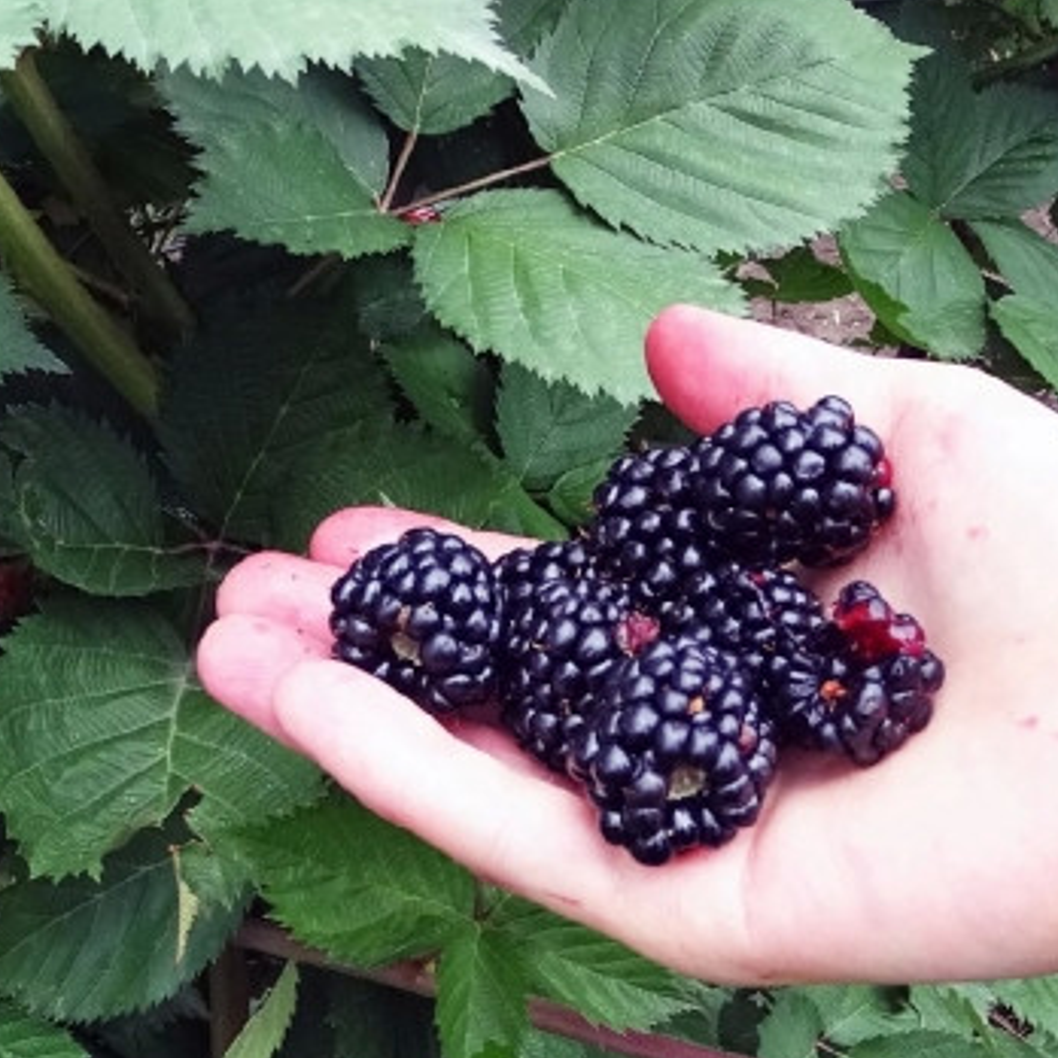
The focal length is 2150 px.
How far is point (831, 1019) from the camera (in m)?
0.400
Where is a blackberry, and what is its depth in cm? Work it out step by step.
Position in the image: (676, 752)
Edge pixels: (652, 861), (697, 643)
Size in the image = √((697 − 652)² + (861 − 643)²) = 223 px
True size ≈ 3.2 cm
Depth = focal length × true size / size in the image = 2150 × 3.2 / 223 = 30.9 cm
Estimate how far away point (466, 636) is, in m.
0.321
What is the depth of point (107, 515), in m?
0.287
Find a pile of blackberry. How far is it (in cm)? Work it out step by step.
Position in the image: (670, 630)
Edge pixels: (348, 661), (913, 618)
Size in the image = √((913 − 348)² + (661 − 618)²) = 567 px
True size ≈ 8.6 cm
Depth = focal length × true size / size in the image = 2150 × 8.6 / 567 = 32.6 cm
